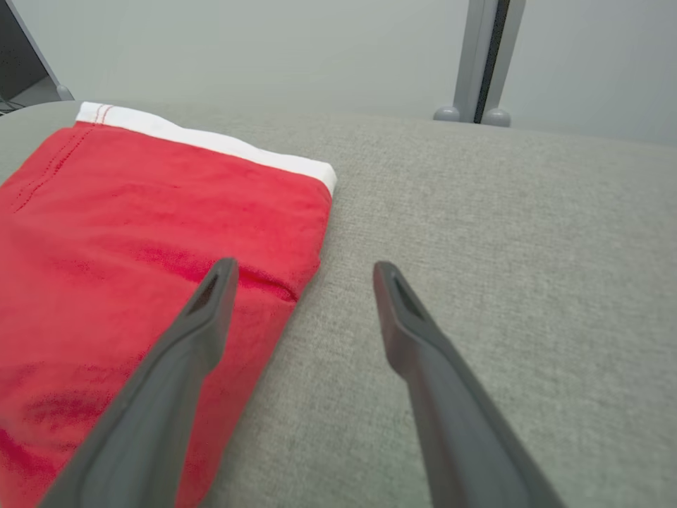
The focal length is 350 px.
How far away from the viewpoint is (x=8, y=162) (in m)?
0.29

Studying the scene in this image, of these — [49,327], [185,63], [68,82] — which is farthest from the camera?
[68,82]

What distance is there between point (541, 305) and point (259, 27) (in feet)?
1.95

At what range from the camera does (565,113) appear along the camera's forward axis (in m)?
0.50

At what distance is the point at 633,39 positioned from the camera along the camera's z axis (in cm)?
41.8

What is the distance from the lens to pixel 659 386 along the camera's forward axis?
4.97 inches

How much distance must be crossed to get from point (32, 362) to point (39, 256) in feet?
0.16

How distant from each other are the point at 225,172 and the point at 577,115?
1.718 ft

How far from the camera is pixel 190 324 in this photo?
0.254ft

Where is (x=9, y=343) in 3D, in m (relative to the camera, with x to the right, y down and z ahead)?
(-0.111, 0.031, 0.105)

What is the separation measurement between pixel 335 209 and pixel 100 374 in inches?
5.46

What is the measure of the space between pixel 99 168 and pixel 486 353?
200 mm

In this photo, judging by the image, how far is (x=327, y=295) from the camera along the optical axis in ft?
0.52

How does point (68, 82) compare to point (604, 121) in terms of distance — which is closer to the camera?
point (604, 121)

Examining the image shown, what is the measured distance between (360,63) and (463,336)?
514mm

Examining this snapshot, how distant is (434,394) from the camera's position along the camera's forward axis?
0.228 feet

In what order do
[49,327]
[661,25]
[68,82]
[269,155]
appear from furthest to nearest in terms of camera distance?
[68,82], [661,25], [269,155], [49,327]

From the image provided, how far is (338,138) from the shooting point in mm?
272

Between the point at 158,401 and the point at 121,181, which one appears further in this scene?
the point at 121,181

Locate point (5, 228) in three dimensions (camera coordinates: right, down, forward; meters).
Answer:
(-0.146, -0.011, 0.136)

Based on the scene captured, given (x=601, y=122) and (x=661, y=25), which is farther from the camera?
(x=601, y=122)

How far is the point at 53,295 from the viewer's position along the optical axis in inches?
4.65

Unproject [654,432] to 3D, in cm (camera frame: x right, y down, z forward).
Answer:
(10.2, 5.8, 11.6)
